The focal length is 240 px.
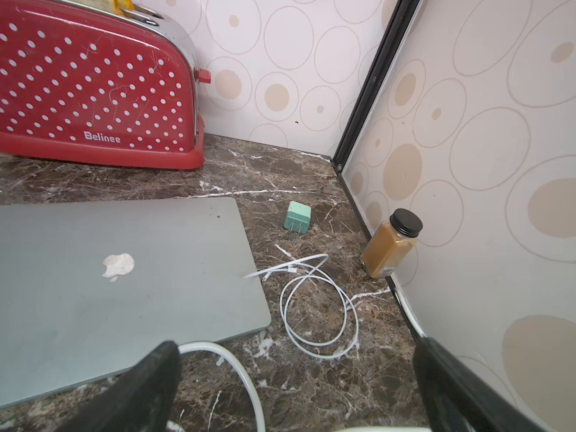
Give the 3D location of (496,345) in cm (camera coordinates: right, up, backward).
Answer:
(26.2, -15.1, -29.3)

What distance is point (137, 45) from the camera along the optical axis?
12.29 inches

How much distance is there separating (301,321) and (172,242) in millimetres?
190

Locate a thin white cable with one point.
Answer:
(320, 299)

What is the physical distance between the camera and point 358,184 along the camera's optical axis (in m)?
0.616

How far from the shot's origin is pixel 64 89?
0.320m

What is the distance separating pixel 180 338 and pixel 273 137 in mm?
498

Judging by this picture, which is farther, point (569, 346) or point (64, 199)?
point (64, 199)

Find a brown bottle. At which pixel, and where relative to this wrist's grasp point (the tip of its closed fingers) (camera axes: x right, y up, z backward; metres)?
[392, 244], offset (0.143, 0.012, -0.240)

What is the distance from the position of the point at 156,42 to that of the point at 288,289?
0.350 metres

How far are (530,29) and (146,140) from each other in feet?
1.760

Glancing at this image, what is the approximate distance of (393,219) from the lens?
0.334 meters

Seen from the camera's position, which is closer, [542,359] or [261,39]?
[542,359]

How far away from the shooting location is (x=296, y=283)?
0.341m

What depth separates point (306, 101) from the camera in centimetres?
59.1

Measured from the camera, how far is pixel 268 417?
230mm

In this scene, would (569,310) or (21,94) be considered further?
(21,94)

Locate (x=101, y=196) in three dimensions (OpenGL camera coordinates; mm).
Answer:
(-269, 27, -359)

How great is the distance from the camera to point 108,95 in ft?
1.097

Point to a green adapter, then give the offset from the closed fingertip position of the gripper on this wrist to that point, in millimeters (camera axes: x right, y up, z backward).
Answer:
(298, 217), offset (14, 47, -303)
